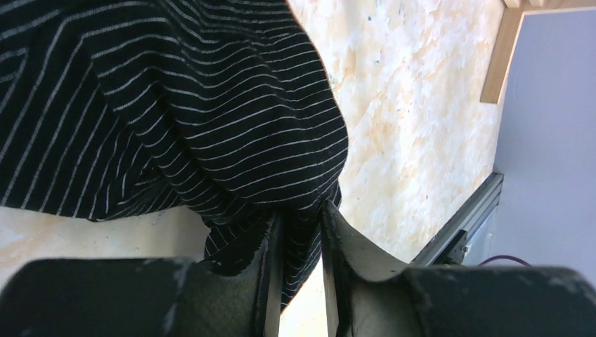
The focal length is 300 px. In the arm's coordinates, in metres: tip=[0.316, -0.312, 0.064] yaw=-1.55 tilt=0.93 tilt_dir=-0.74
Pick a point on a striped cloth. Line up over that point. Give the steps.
Striped cloth: at (168, 107)
Spot straight below the gripper: (244, 184)
Gap right in the image: about -0.051 m
Gap up in the image: about 0.049 m
Image right, in the arm's axes = (cos(yaw), sin(yaw)) = (cos(-1.55), sin(-1.55)) = (0.021, -1.000)
Image up, in the arm's axes = (-sin(yaw), cos(yaw)) = (1.000, 0.021)
Move = gap right * image right + gap up * image up = -0.051 * (0.021, -1.000) + 0.049 * (1.000, 0.021) = (0.048, 0.052) m
Target = tip + move = (0.316, -0.312) + (0.048, 0.052) = (0.364, -0.260) m
Distance to move = sqrt(0.048^2 + 0.052^2) = 0.071 m
Lined up already (within 0.02 m)? 0.071 >= 0.02, so no
